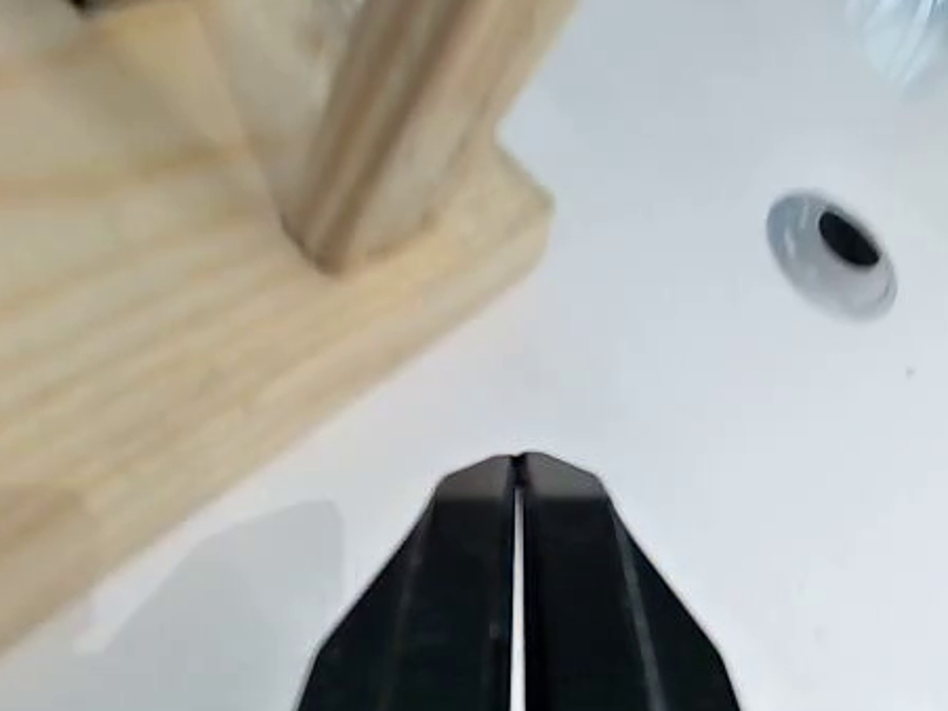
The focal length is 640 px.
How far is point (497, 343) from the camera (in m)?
0.184
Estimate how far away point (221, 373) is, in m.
0.129
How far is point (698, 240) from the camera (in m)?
0.234
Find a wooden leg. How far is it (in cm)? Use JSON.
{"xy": [469, 1], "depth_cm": 9.2}
